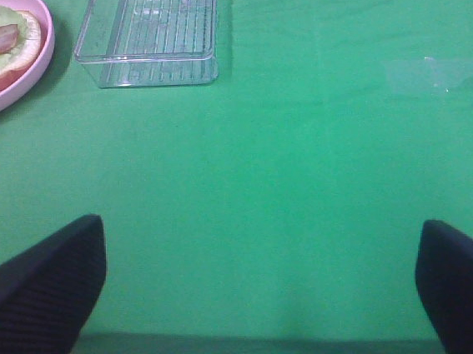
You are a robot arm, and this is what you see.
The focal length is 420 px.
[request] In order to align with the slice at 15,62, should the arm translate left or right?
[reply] Left, as far as I can tell.
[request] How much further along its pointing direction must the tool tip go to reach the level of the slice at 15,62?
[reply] Something like 327 mm.
